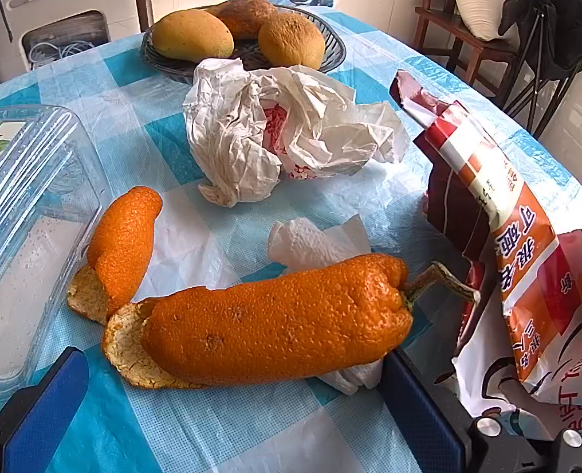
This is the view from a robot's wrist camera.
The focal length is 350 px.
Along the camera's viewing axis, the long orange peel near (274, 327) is 9 cm out.
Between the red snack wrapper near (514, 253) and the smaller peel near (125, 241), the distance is 13 cm.
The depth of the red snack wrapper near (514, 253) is 10 cm.
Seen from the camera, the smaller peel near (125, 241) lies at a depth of 11 cm.
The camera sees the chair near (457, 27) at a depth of 90 cm.
